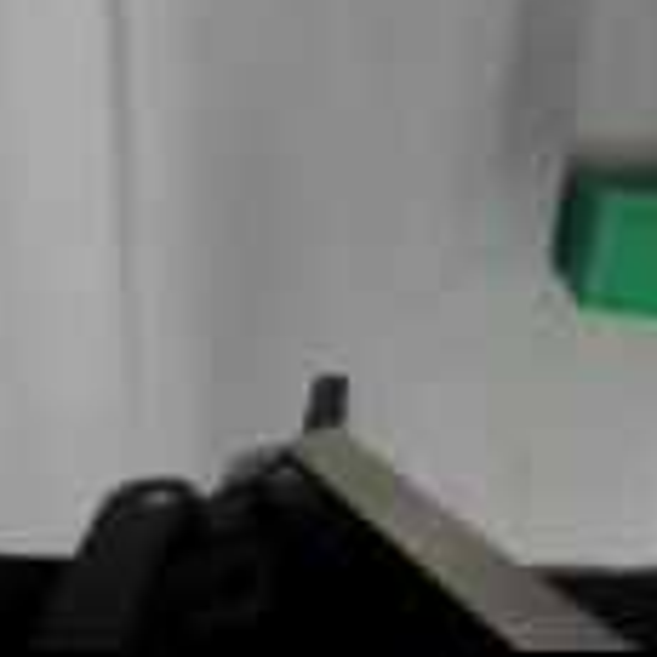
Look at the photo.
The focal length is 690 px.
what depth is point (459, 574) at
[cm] around 7.9 centimetres
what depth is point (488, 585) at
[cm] around 7.7 centimetres
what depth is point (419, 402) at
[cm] around 38.5 centimetres
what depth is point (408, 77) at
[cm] around 32.3 centimetres
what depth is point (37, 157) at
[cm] around 35.7 centimetres
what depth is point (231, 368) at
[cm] around 39.0 centimetres
